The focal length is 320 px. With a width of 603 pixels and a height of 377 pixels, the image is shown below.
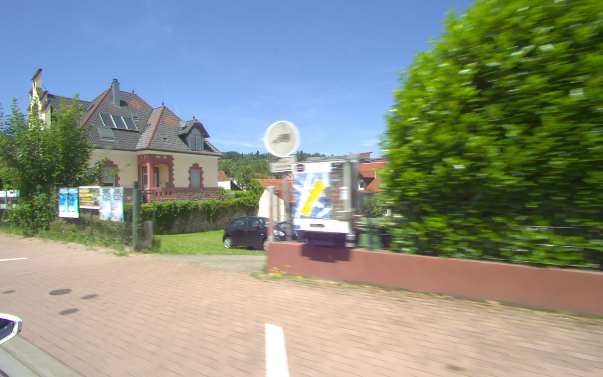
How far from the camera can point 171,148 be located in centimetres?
3313

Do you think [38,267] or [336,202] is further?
[38,267]

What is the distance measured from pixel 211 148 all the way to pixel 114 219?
30550 millimetres

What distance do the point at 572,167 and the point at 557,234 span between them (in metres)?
0.81

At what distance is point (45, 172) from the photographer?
10690 millimetres

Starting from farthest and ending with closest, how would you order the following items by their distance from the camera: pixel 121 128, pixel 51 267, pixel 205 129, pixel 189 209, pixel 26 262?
1. pixel 205 129
2. pixel 121 128
3. pixel 189 209
4. pixel 26 262
5. pixel 51 267

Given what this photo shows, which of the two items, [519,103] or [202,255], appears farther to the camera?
[202,255]

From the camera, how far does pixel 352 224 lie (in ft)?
15.2

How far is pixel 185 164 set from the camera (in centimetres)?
3489

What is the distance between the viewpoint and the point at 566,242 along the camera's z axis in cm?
352

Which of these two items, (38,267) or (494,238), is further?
(38,267)

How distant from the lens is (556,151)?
3.50m

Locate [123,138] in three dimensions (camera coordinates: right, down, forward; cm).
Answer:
(-1795, -484, 3233)

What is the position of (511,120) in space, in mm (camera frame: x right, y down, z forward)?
(2636, -818, 3994)

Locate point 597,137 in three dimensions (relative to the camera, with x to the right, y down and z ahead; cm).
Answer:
(301, -49, 323)

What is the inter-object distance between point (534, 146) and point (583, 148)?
1.39 feet

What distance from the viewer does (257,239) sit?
13641 millimetres

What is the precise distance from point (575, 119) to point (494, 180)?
96 cm

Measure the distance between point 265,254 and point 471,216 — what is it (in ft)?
28.4

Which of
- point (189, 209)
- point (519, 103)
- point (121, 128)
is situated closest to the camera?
point (519, 103)

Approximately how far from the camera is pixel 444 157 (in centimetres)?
418

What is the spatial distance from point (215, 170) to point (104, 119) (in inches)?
478

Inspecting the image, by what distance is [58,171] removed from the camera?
11.7 meters
